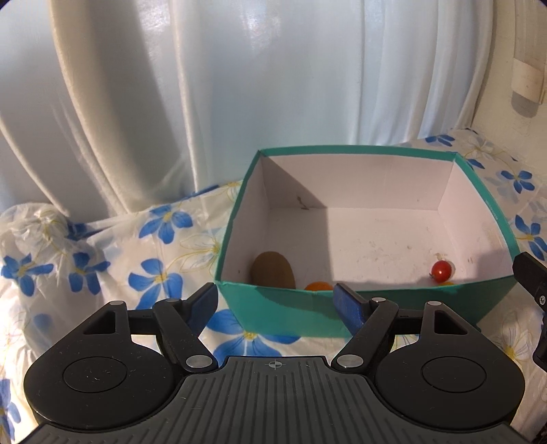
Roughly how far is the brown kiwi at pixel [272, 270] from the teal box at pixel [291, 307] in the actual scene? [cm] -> 9.0 centimeters
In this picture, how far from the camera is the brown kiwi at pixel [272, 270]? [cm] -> 28.5 centimeters
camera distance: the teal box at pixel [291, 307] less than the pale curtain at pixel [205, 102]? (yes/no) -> yes
